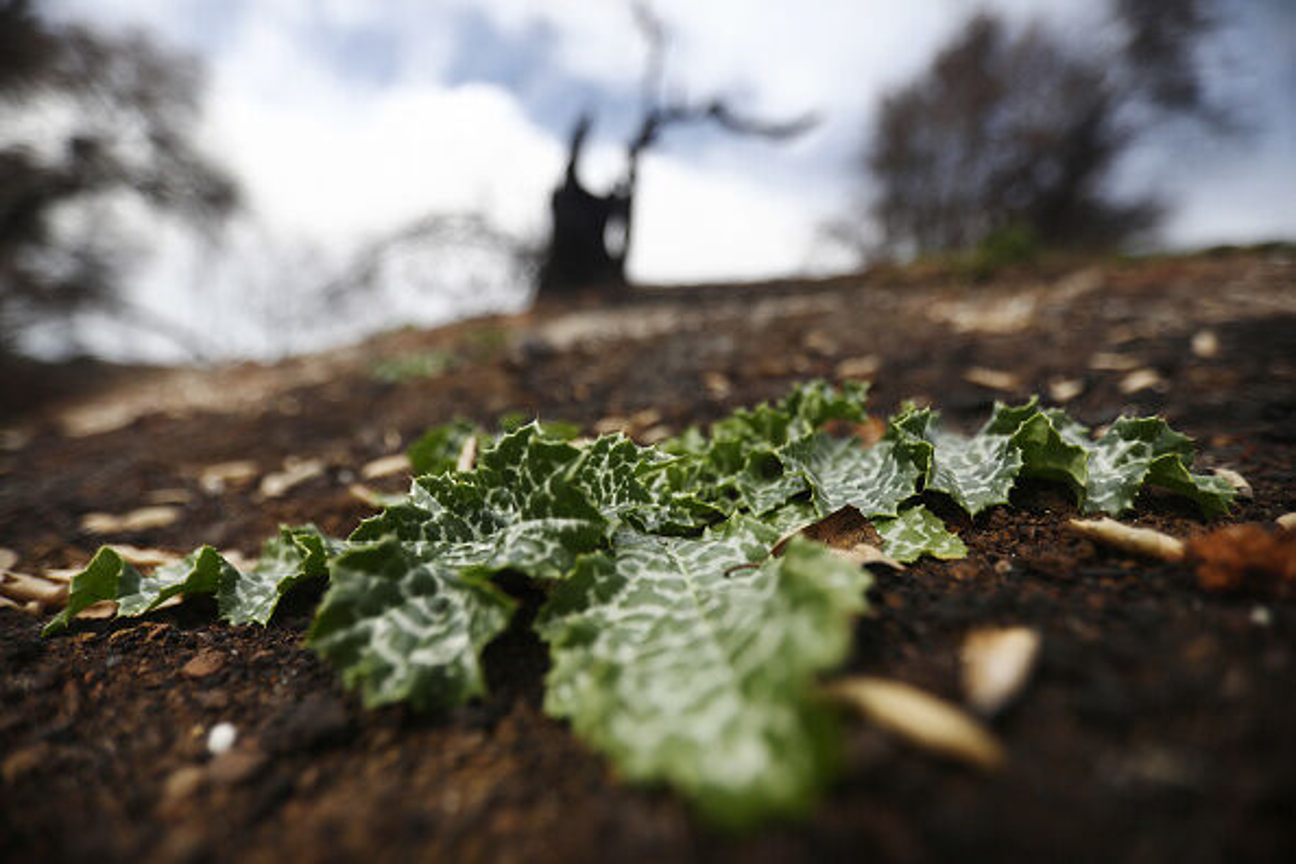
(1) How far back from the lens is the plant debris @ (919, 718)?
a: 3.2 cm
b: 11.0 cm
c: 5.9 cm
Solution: b: 11.0 cm
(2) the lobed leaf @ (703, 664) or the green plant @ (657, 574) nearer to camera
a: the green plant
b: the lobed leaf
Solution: b: the lobed leaf
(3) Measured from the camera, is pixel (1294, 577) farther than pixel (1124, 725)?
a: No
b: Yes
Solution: b: Yes
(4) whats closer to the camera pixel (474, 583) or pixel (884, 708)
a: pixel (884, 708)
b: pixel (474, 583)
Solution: a: pixel (884, 708)
